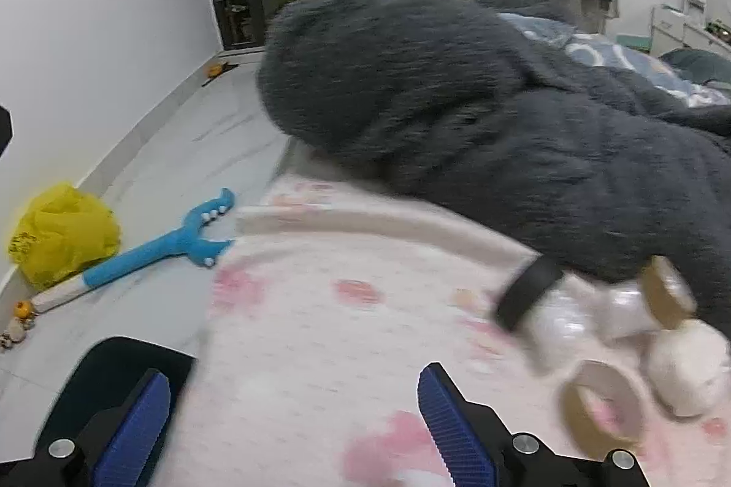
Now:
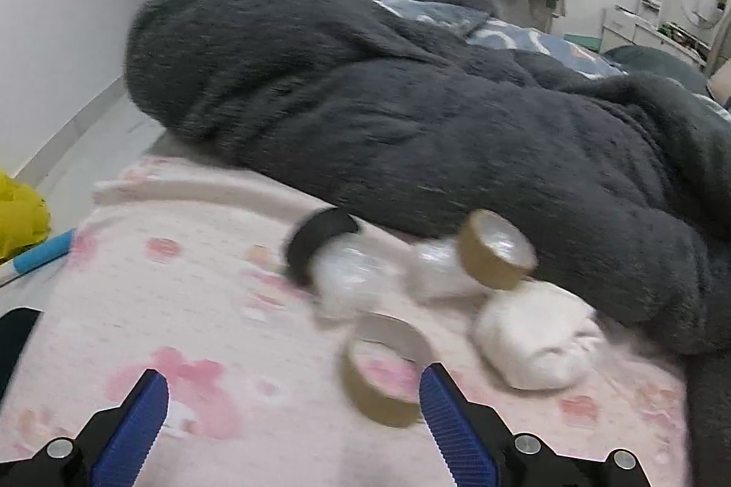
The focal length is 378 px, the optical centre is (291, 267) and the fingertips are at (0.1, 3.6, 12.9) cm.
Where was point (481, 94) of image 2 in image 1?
[633, 133]
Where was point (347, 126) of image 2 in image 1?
[532, 163]
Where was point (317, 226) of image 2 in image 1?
[533, 275]
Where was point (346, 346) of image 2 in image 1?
[566, 393]
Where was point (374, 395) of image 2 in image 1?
[604, 439]
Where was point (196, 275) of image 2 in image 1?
[407, 325]
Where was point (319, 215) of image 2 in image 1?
[534, 264]
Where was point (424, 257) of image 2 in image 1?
[615, 302]
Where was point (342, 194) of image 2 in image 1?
[527, 233]
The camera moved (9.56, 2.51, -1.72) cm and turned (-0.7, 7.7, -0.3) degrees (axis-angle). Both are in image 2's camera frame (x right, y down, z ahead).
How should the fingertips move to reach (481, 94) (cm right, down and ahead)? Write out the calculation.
Match in image 1: (633, 133)
Lens distortion: too large to triangulate
Depth ≈ 24.0 cm
Right of the camera ≈ 14.5 cm
Down from the camera ≈ -13.2 cm
From the fingertips = (right, down, depth) - fingertips = (14.5, -13.2, 24.0) - (0.1, 3.6, 12.9) = (14.4, -16.8, 11.1) cm
Is that point where the fingertips would close? no
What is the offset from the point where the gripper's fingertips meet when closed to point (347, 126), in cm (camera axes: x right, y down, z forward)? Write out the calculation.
Match in image 1: (532, 163)
Lens distortion: too large to triangulate
Depth ≈ 24.6 cm
Right of the camera ≈ 3.8 cm
Down from the camera ≈ -9.7 cm
From the fingertips = (right, down, depth) - fingertips = (3.8, -9.7, 24.6) - (0.1, 3.6, 12.9) = (3.7, -13.3, 11.7) cm
Is that point where the fingertips would close? no
